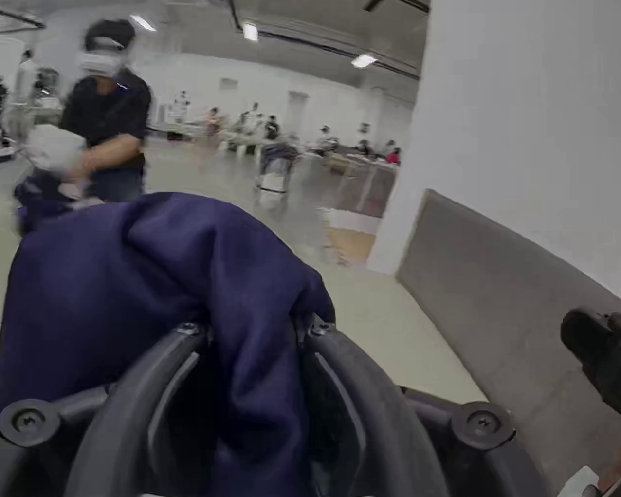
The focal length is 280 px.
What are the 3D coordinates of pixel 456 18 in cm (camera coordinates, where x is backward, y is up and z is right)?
(-90.6, 103.7, 77.7)

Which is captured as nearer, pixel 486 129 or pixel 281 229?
pixel 486 129

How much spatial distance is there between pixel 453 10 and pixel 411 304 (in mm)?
1375

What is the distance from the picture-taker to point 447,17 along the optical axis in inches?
38.15

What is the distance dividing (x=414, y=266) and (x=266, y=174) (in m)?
2.358

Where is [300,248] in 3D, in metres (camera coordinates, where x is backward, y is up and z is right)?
(-2.372, 0.003, -0.088)

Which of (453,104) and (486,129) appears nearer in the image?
(486,129)

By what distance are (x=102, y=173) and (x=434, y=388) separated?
4.811 feet

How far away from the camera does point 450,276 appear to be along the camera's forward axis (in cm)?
83.5

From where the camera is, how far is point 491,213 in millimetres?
808

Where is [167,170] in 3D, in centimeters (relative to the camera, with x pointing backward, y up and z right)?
(-363.9, 114.2, -213.3)

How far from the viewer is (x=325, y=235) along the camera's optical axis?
2787 millimetres

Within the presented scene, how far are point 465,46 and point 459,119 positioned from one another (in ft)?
1.162

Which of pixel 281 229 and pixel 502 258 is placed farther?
pixel 281 229

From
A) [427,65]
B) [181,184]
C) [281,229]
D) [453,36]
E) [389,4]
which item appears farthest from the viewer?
[389,4]

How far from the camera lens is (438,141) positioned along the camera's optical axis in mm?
1134

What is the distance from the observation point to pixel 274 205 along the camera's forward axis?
3.127 metres

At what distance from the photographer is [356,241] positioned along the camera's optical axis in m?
2.813

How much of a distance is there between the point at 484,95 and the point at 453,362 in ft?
3.039

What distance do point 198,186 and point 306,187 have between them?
213.6 cm

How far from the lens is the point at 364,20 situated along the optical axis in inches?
271.49

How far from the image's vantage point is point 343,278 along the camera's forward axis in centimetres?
103.0

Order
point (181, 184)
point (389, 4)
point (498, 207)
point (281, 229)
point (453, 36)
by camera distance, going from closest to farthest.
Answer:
1. point (498, 207)
2. point (453, 36)
3. point (281, 229)
4. point (181, 184)
5. point (389, 4)
